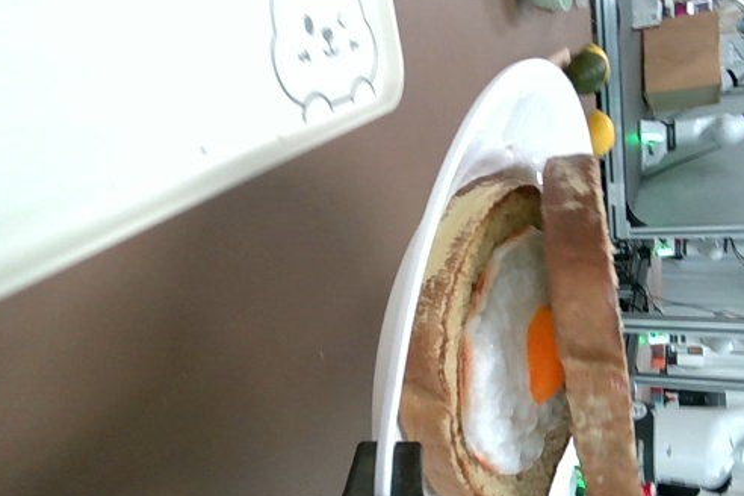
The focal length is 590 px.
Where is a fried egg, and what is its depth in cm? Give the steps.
Location: (513, 406)
Endpoints: (511, 474), (519, 234)
Apparent span = √((519 - 511)² + (474 - 234)²) = 240 px
Real span ≈ 8.2 cm
Distance from the camera = focal length · real span / apparent span = 590 · 8.2 / 240 = 20.2 cm
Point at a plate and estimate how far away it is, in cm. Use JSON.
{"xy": [527, 120], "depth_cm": 21.3}
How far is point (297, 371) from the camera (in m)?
0.319
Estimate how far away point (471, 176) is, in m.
0.203
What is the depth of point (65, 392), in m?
0.200
